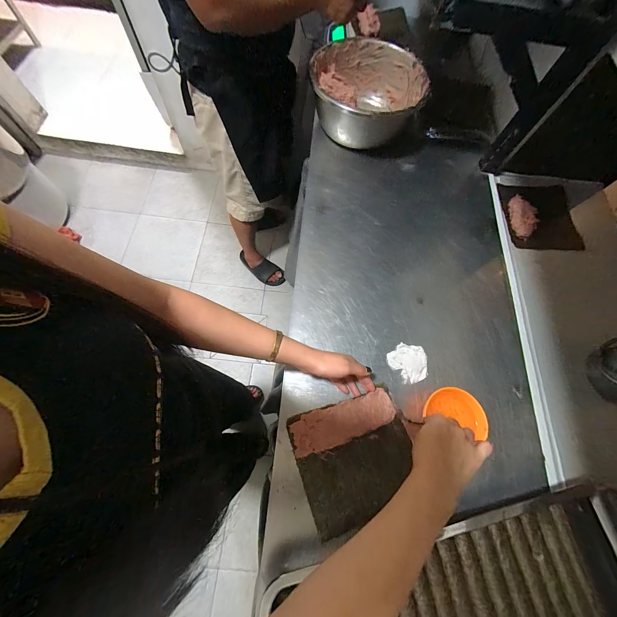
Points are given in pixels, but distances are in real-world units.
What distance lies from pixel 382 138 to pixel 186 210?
50.43 inches

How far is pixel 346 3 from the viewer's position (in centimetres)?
65.4

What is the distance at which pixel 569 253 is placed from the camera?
2.064ft

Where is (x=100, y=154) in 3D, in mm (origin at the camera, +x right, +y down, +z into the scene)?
(-1278, -945, 1607)

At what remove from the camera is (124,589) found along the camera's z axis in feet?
2.387

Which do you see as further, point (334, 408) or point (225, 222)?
point (225, 222)

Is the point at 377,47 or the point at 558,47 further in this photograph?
the point at 377,47

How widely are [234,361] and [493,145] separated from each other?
4.053 feet

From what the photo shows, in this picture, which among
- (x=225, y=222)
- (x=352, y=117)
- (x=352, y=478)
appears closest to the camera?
(x=352, y=478)

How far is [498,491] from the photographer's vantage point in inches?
17.14

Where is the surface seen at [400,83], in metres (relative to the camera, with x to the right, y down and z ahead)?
(0.243, -0.594, 0.688)

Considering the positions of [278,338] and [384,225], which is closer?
[278,338]

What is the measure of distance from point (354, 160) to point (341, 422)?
2.128 feet

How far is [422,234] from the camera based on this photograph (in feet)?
1.978

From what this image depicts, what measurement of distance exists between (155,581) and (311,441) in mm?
803

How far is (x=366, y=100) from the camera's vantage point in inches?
29.37

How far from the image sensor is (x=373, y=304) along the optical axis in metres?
0.557

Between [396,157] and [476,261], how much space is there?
1.111ft

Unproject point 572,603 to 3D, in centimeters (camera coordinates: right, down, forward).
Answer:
(39.1, 43.5, 38.6)

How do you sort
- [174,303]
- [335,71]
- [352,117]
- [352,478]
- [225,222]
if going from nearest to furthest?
[174,303], [352,478], [352,117], [335,71], [225,222]

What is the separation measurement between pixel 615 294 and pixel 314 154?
2.659 ft

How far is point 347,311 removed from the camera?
0.548m

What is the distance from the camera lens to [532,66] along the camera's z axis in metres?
0.528
